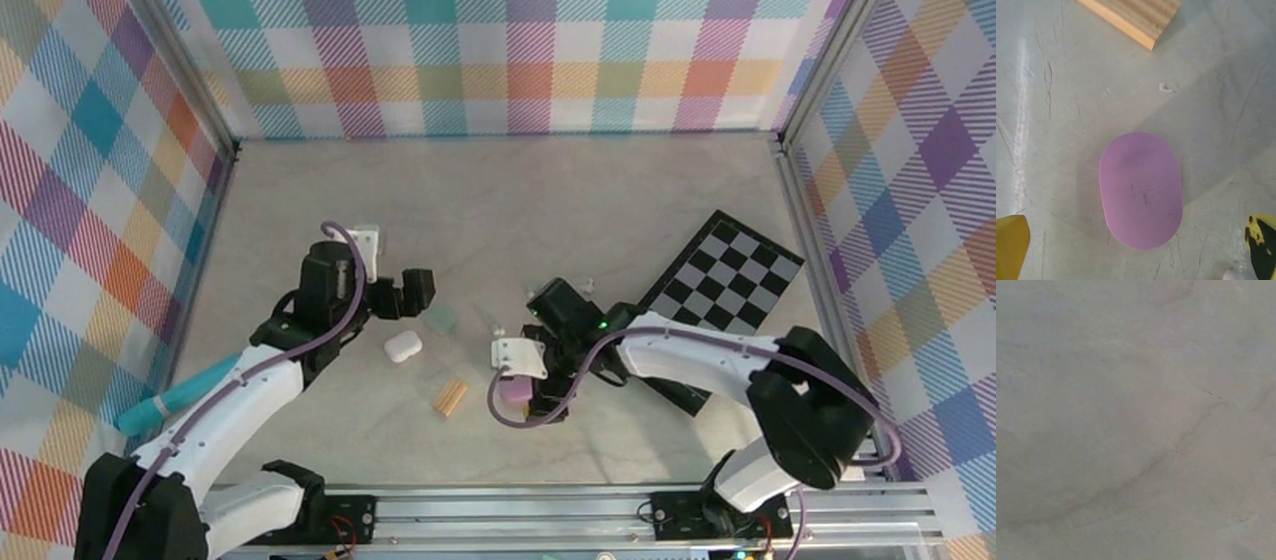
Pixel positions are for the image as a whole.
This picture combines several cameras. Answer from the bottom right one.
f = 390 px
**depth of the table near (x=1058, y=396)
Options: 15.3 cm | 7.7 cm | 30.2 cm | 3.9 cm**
30.2 cm

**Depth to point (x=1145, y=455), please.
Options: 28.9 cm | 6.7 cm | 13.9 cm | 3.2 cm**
28.9 cm

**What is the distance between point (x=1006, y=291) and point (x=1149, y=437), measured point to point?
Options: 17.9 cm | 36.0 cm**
17.9 cm

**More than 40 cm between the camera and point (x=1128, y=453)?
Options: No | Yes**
No

